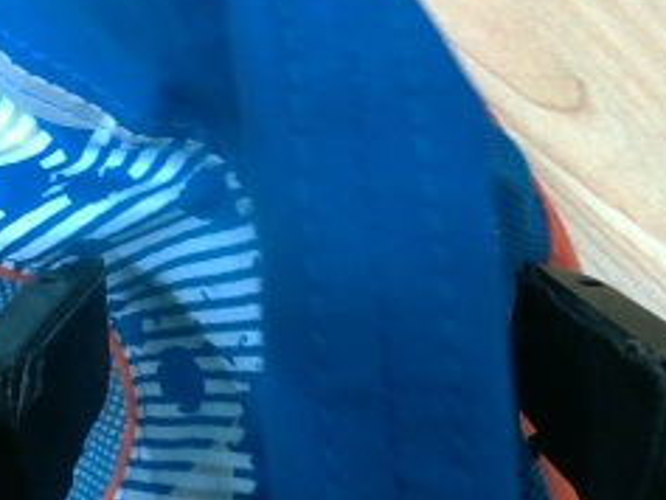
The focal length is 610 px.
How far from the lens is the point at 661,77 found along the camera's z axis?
0.568ft

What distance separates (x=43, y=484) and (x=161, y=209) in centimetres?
3.8

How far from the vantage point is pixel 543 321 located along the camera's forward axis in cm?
9.4

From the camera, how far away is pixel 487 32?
0.552 feet

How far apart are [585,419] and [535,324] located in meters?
0.017

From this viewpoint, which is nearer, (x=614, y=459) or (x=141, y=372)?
(x=614, y=459)

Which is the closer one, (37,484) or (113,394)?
(37,484)

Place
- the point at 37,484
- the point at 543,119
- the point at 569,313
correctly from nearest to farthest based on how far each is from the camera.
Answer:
the point at 37,484 → the point at 569,313 → the point at 543,119

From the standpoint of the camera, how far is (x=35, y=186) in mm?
81

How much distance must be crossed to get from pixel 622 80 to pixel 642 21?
1.7 centimetres

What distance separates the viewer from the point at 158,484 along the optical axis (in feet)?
0.325

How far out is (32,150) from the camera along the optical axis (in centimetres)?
9.4

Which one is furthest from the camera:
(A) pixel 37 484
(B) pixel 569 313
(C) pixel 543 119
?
(C) pixel 543 119

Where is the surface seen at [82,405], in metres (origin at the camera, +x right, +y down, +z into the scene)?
(-0.034, 0.021, 0.078)

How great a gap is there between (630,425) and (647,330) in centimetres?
1.3

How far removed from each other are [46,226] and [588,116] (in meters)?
0.141

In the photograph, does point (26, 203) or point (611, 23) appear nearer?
point (26, 203)

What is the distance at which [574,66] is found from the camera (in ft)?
0.558

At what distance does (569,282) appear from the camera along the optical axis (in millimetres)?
95

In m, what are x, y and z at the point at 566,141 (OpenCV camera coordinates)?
(0.059, -0.027, 0.167)

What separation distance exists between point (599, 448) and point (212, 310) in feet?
0.191

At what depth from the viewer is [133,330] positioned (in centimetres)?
10.4

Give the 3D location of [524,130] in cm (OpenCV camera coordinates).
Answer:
(4.8, -3.0, 16.6)
